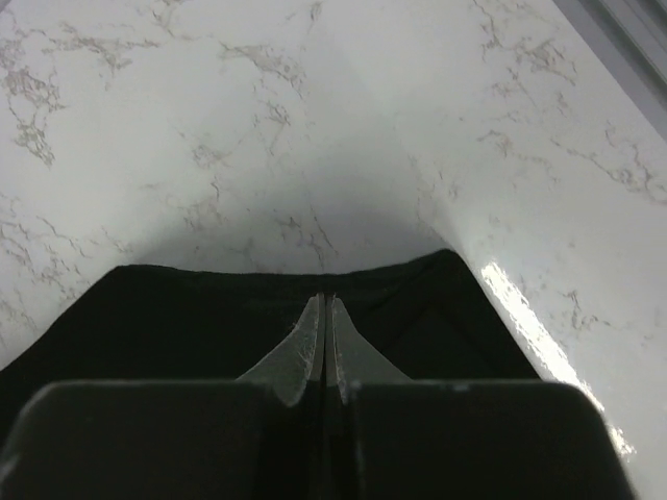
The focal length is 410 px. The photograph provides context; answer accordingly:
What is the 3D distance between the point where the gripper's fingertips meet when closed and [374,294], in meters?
0.130

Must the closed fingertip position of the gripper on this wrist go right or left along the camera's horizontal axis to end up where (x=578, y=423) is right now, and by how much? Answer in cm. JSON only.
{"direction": "right", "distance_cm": 2.2}

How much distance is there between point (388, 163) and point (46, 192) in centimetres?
30.2

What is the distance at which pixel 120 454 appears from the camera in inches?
1.21

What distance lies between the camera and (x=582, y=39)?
0.238m

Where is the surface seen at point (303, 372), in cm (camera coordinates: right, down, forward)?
(-0.6, 2.4, 8.2)

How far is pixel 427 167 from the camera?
0.266 metres

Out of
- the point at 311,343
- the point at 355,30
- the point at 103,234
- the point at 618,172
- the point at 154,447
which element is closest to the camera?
the point at 154,447

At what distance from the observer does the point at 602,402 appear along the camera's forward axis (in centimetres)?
24.6

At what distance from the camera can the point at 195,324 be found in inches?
12.16

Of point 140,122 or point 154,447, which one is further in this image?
point 140,122

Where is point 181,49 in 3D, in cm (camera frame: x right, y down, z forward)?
(-11.5, -15.6, 31.2)

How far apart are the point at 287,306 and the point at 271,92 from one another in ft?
0.509

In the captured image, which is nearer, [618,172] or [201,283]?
[618,172]

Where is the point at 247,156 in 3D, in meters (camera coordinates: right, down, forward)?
(-0.062, -0.070, 0.301)

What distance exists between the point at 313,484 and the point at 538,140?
0.243 meters

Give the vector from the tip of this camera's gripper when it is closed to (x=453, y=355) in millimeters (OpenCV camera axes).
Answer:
(81, 47, 113)

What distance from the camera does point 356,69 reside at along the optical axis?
27.5 cm

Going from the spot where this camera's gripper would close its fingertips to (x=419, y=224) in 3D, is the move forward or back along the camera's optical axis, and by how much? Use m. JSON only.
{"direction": "forward", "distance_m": 0.120}

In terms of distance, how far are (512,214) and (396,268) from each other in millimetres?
80

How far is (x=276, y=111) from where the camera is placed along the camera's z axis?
11.54 inches

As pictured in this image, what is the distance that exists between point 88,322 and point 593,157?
1.286 feet

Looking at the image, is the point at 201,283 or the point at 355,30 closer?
the point at 355,30

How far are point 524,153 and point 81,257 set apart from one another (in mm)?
356

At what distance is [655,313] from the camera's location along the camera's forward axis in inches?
9.27

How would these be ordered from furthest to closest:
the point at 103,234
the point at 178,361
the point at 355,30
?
1. the point at 103,234
2. the point at 178,361
3. the point at 355,30

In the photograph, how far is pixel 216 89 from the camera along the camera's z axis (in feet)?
1.002
